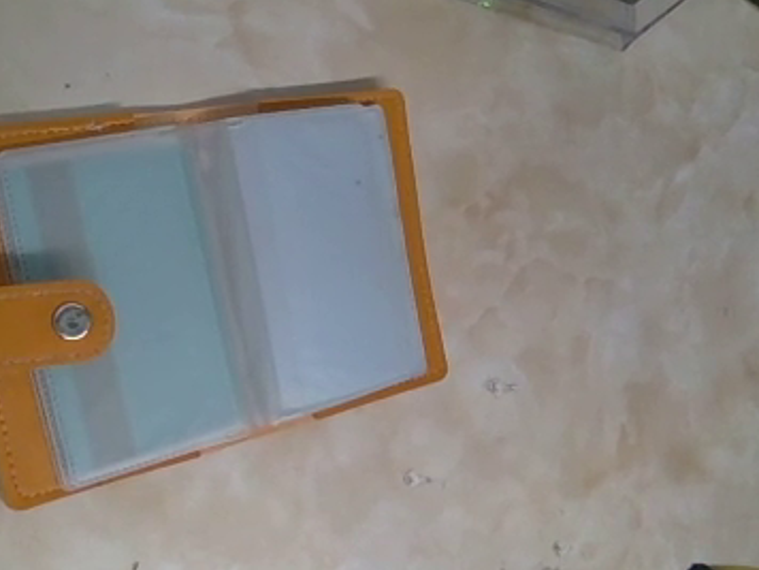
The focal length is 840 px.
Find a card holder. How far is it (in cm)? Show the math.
Pixel: (237, 250)
Edge pixels: (158, 115), (211, 448)
Size in pixels = √((211 - 158)² + (448 - 115)²) = 337 px
Actual size ≈ 10.1 cm
Depth = focal length · actual size / size in pixels = 840 · 10.1 / 337 = 25.2 cm
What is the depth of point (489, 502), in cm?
31.4
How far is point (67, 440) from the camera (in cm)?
22.9
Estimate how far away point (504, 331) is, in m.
0.32
